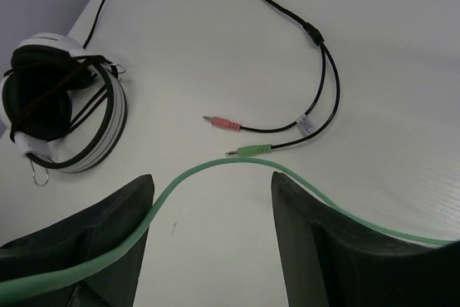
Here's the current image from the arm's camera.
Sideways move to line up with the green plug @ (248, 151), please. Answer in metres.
0.029m right

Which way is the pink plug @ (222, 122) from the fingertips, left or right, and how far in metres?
0.005m right

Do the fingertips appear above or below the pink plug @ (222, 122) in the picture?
below

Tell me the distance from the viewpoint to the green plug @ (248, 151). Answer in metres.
around 0.306m

